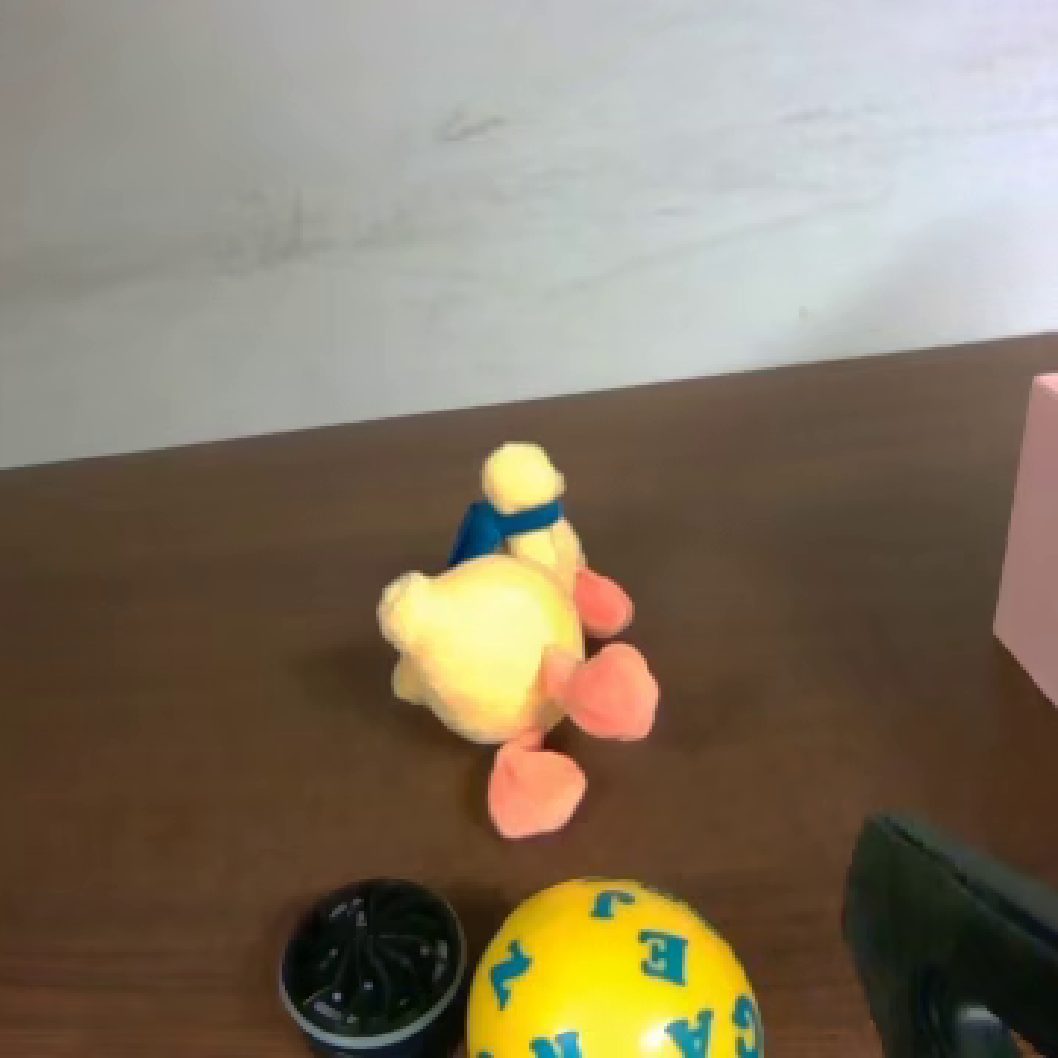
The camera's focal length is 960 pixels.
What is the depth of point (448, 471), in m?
0.558
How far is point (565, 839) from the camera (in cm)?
31.0
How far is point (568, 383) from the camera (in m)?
0.620
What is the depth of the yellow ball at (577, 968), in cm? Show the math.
Physical size ≈ 6.0 cm
Opposite edges: (477, 968), (742, 968)
Apparent size = 742 − 477 = 265 px
Distance = focal length × physical size / apparent size = 960 × 6.0 / 265 = 21.7 cm
